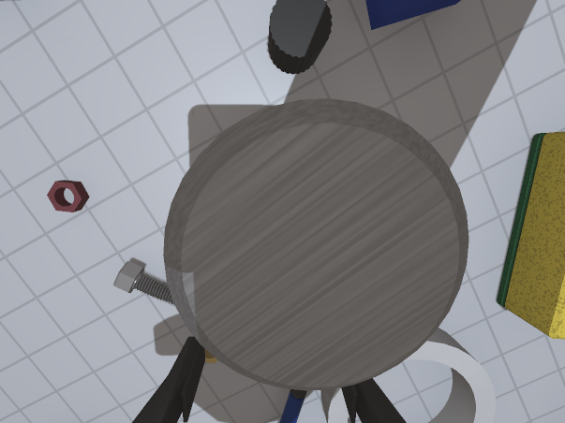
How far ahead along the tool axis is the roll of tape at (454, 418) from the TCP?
35 millimeters.
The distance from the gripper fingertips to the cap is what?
141 millimeters.
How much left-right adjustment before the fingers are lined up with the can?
Right by 7 millimeters.
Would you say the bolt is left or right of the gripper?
Left.
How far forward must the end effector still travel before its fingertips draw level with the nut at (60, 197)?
44 millimeters.
